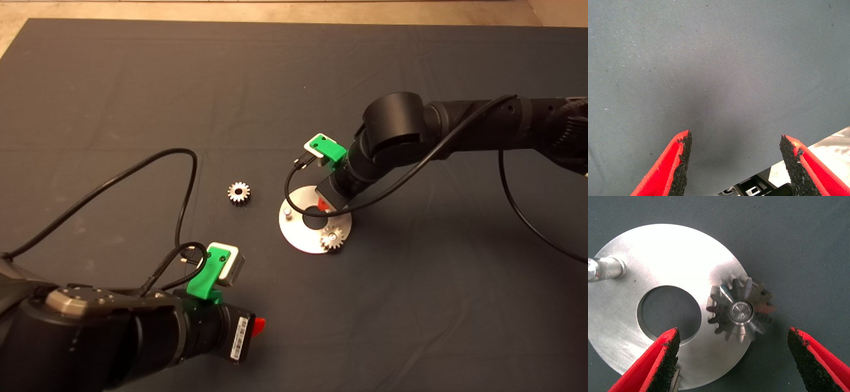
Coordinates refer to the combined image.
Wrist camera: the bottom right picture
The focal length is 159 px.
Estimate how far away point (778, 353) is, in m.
0.14
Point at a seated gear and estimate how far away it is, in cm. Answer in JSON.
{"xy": [740, 311], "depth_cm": 9.4}
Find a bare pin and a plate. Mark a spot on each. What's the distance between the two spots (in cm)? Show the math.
Bare pin: at (604, 269), depth ≈ 9.6 cm
Plate: at (670, 252), depth ≈ 11.2 cm
Gap in the image plane ≈ 3.8 cm
Depth gap = 11.2 − 9.6 = 1.6 cm
Straight-line distance = √(gap in the image plane² + depth gap²) = √(3.8² + 1.6²) = 4.1 cm
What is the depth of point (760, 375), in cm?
14.5
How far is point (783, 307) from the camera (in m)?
0.13
